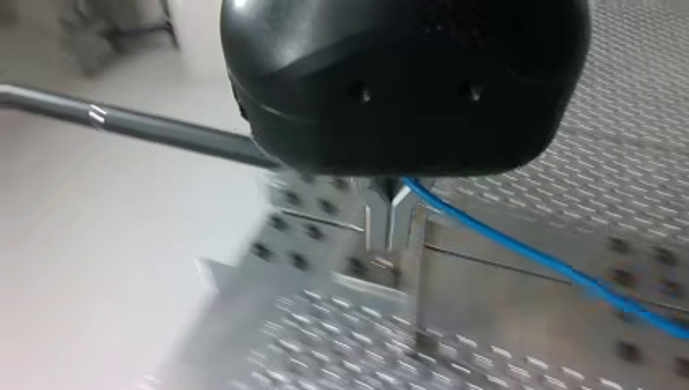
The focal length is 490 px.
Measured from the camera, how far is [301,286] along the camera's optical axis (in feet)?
1.10

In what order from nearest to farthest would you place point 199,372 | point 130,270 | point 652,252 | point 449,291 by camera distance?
point 199,372 → point 449,291 → point 652,252 → point 130,270

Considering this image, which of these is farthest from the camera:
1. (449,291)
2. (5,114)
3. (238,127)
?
(5,114)

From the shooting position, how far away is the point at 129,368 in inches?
44.45

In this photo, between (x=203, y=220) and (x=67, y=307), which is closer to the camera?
(x=67, y=307)

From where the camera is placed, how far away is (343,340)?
30.5 centimetres

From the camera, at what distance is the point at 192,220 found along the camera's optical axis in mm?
1447

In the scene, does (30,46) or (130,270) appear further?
(30,46)

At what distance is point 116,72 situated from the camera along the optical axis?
2038 millimetres

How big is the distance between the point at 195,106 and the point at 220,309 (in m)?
1.65

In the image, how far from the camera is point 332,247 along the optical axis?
36.2 cm

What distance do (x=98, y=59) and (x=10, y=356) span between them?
1.39 m

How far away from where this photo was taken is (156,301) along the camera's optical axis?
125.9 centimetres

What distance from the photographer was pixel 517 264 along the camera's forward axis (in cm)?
35.0

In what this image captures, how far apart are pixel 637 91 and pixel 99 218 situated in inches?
55.08

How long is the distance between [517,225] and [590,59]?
31.7cm

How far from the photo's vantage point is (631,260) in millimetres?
350

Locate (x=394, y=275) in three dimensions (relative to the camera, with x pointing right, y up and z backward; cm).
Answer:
(3.1, -4.8, -33.7)

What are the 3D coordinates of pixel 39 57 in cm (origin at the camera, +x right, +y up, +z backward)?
(-133.5, 64.0, -214.2)

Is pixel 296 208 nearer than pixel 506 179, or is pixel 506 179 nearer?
pixel 296 208

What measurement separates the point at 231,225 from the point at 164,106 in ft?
2.24

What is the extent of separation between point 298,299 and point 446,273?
10.4cm

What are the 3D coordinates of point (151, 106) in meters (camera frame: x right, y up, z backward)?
(-0.731, 0.369, -1.844)
